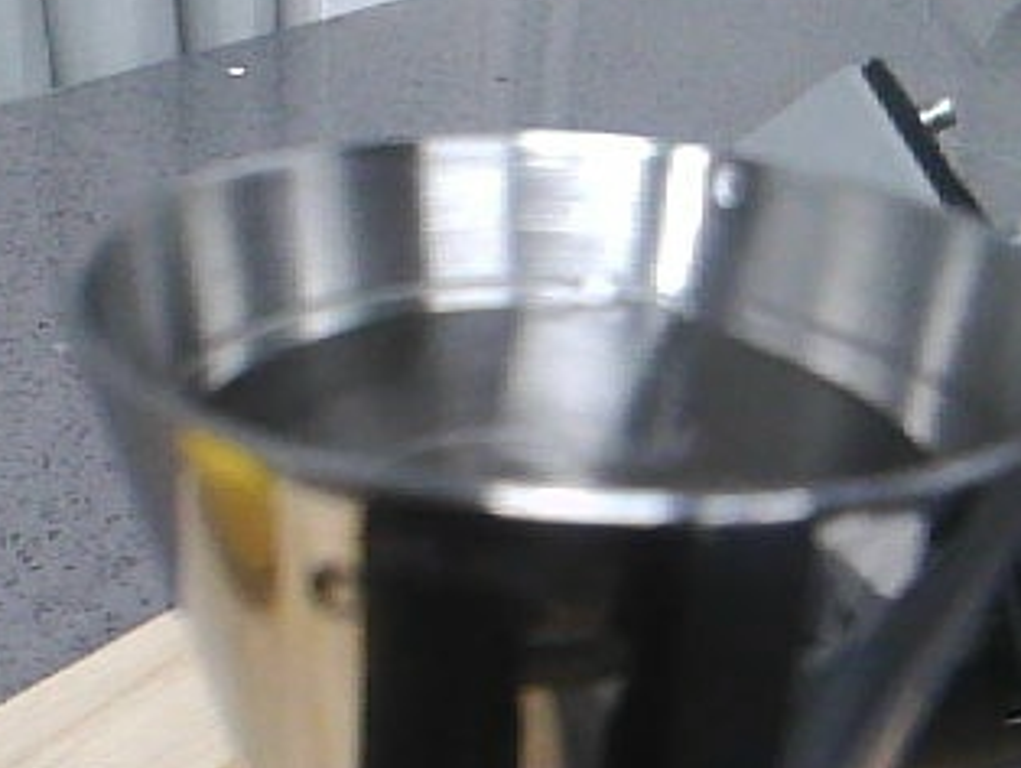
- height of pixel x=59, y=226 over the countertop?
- 0.0 cm
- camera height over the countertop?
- 25.4 cm
